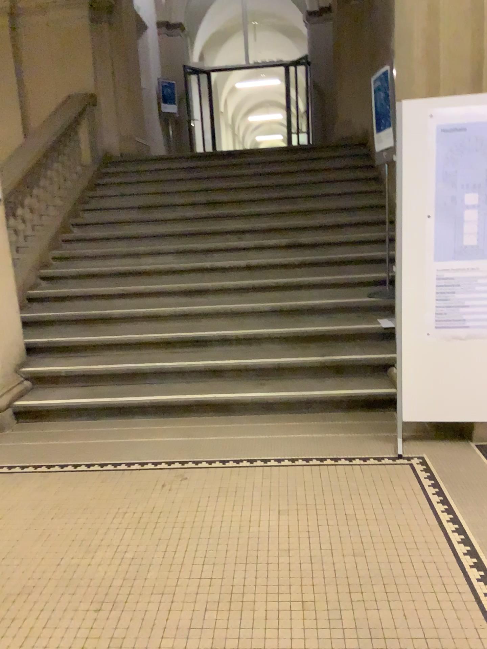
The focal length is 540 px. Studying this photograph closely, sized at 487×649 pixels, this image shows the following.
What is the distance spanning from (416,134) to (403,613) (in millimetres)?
2290

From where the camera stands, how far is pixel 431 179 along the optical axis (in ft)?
9.60

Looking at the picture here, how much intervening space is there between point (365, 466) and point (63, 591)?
64.1 inches

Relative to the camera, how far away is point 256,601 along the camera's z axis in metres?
2.01

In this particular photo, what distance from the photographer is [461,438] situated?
3234 millimetres

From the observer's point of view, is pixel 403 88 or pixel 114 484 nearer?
pixel 114 484

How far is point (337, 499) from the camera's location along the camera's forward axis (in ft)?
8.68

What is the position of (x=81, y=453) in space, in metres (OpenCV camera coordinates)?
(-0.99, 0.84, 3.33)

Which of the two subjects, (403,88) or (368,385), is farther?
(368,385)

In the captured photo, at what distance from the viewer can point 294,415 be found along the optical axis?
12.3 ft

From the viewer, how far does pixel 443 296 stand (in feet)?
9.97

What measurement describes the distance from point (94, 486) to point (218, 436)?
88 centimetres

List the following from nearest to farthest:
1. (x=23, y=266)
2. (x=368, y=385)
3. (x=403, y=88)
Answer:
1. (x=403, y=88)
2. (x=368, y=385)
3. (x=23, y=266)

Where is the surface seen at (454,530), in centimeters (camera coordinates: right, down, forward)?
(92, 92, 235)

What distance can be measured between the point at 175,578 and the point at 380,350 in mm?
2543

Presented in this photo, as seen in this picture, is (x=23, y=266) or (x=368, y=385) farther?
(x=23, y=266)

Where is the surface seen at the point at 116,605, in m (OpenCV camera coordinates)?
(-0.47, 1.08, 2.02)

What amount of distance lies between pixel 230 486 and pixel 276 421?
910mm

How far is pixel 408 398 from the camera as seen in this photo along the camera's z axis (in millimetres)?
3191

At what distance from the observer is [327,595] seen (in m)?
2.01

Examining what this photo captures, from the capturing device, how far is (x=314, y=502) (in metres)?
2.64

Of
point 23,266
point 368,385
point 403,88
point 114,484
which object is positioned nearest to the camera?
point 114,484

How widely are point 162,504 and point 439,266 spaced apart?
1.95 meters
